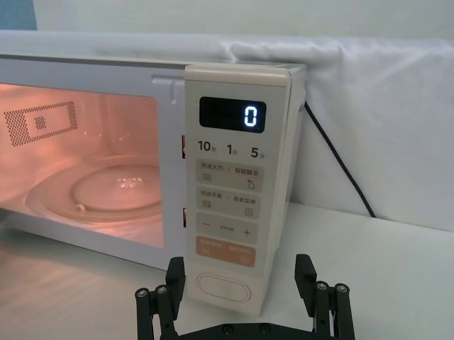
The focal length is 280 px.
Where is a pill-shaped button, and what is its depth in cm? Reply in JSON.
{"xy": [223, 290], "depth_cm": 28.5}
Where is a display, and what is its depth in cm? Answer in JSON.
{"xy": [233, 114], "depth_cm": 21.6}
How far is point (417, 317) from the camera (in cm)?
31.5
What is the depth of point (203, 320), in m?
0.301
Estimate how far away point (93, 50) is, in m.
0.589
